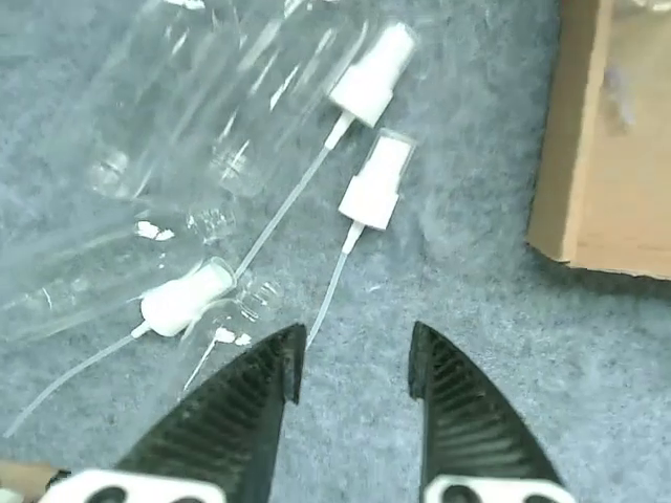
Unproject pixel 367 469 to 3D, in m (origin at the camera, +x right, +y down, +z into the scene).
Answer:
(0.010, 0.115, 0.250)

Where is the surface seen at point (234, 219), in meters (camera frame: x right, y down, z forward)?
(-0.054, -0.016, 0.224)

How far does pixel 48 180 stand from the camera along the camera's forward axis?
0.739 feet

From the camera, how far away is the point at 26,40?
0.699ft

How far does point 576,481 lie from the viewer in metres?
0.246

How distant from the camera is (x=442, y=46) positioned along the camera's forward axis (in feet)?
0.667

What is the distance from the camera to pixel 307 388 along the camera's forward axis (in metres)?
0.242

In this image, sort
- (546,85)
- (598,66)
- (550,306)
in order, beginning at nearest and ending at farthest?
(598,66) → (546,85) → (550,306)

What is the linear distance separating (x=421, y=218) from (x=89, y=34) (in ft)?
0.559

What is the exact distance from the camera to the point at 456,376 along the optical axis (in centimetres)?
11.4

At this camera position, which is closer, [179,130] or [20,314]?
[179,130]

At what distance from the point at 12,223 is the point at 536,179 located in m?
0.249

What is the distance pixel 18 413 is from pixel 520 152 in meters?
0.290

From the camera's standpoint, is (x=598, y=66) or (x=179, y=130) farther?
(x=179, y=130)

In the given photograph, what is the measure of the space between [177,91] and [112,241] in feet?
0.258

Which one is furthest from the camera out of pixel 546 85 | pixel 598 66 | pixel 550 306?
pixel 550 306

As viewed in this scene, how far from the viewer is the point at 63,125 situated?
0.219 m

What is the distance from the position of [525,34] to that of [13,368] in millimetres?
298

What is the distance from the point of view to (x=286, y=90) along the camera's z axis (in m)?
0.211

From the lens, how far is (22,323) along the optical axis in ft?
0.794

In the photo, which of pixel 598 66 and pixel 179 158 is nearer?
pixel 598 66

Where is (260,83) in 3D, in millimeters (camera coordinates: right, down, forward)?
(-39, -75, 211)

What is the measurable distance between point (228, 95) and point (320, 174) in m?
0.054
